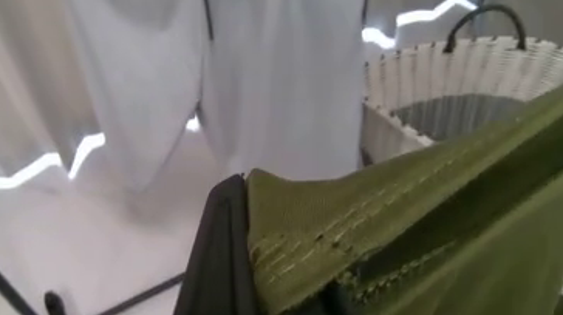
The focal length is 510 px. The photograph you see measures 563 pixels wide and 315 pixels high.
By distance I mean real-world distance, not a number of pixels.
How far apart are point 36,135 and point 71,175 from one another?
15.8 cm

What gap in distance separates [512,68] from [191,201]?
82.8 cm

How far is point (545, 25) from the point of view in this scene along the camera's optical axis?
1754 mm

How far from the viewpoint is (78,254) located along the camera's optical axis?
127.3 centimetres

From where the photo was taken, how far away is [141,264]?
1.251 meters

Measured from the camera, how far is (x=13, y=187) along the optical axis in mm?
1433

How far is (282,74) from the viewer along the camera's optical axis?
0.724 metres

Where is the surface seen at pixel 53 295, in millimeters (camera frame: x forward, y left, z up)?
(1151, 562, -341)

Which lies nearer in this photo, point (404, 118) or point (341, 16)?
point (341, 16)

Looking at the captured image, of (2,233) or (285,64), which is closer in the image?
(285,64)

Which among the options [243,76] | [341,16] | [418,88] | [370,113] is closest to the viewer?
[341,16]

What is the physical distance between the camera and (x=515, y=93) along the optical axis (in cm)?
116.4

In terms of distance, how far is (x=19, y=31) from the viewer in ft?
3.978

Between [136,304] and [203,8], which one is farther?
[136,304]

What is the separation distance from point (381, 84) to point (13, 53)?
902mm

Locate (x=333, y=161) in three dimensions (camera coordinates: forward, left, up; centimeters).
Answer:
(81.6, -7.8, -0.8)

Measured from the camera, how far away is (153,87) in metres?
0.796

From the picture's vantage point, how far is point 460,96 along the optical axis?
47.22 inches

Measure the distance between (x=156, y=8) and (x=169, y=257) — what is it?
28.89 inches

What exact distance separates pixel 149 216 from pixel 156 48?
2.333 feet

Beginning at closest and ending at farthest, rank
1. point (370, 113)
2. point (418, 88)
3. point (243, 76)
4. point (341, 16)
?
point (341, 16)
point (243, 76)
point (370, 113)
point (418, 88)

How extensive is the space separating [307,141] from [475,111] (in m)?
0.580

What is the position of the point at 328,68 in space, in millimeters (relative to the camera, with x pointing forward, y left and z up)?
(692, -59, 115)
